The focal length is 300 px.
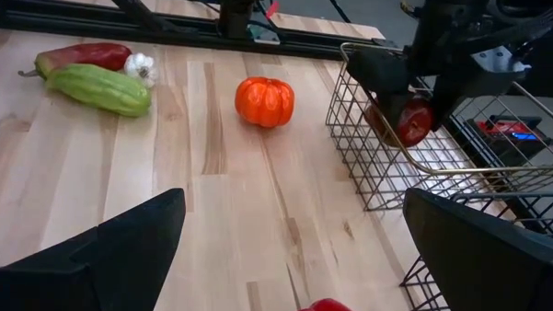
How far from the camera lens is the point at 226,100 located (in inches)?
17.74

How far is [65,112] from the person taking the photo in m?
0.36

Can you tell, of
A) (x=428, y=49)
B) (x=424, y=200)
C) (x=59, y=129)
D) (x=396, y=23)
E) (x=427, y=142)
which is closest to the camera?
(x=424, y=200)

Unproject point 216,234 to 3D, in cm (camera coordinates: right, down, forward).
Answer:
(-6.2, 8.1, 30.8)

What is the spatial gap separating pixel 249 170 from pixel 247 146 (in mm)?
40

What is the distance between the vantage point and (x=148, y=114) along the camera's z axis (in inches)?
15.53

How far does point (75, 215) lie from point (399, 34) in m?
3.31

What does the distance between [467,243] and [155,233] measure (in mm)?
84

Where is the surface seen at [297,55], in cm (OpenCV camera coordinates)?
(4.1, -19.5, 58.4)

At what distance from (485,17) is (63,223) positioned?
1.473 feet

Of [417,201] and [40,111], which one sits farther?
[40,111]

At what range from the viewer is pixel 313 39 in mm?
616

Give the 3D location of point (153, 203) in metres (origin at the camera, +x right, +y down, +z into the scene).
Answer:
(-0.037, 0.014, 0.090)

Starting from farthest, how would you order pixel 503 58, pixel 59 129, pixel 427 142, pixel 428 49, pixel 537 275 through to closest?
pixel 427 142, pixel 59 129, pixel 428 49, pixel 503 58, pixel 537 275

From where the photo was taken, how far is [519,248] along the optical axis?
0.07 m

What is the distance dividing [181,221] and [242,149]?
0.29 metres

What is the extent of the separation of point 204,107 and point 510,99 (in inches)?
123.08

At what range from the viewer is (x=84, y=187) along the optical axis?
1.004ft

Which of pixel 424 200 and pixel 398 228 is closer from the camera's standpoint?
pixel 424 200

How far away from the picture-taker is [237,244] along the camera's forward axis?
0.31 m

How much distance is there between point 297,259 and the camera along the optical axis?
31.0cm

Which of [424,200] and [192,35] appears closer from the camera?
[424,200]

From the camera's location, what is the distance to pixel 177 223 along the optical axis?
100 mm
